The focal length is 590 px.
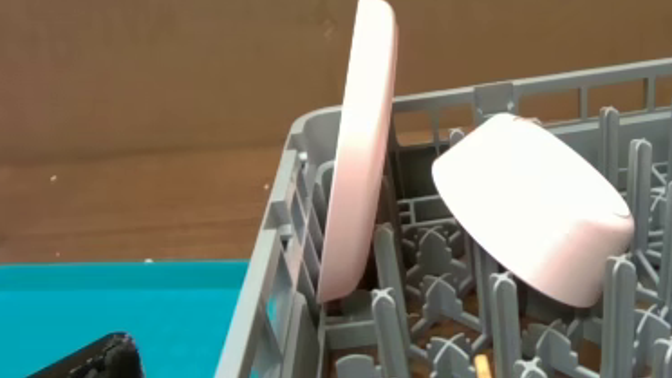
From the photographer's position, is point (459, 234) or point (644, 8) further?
point (644, 8)

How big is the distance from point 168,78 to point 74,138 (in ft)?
0.49

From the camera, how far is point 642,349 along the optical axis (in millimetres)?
290

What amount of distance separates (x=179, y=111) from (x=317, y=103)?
157mm

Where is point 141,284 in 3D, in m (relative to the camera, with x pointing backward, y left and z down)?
(-0.467, 0.142, 0.070)

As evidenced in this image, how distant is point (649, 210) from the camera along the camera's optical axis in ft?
1.15

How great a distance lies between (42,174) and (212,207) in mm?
265

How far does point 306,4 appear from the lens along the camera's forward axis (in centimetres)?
58.8

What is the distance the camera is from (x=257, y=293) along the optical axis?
263 mm

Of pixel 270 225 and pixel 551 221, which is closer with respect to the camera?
pixel 551 221

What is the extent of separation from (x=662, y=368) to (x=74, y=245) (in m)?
0.49

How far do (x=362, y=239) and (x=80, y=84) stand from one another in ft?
1.67

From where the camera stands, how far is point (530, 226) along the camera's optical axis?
27.4cm

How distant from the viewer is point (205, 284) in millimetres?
451

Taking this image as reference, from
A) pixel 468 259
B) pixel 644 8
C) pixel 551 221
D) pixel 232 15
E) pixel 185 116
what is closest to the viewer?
pixel 551 221

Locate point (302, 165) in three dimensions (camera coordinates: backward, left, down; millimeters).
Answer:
(-406, 21, -17)

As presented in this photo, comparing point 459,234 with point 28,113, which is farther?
point 28,113

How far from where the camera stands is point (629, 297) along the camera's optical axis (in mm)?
247

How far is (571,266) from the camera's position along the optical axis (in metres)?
0.28

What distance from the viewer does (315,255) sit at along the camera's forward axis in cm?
37.5

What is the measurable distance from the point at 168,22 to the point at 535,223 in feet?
1.58

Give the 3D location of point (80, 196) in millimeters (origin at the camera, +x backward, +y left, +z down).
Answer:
(-647, 259, 6)

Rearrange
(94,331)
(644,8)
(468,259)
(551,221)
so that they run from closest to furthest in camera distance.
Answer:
1. (551,221)
2. (468,259)
3. (94,331)
4. (644,8)
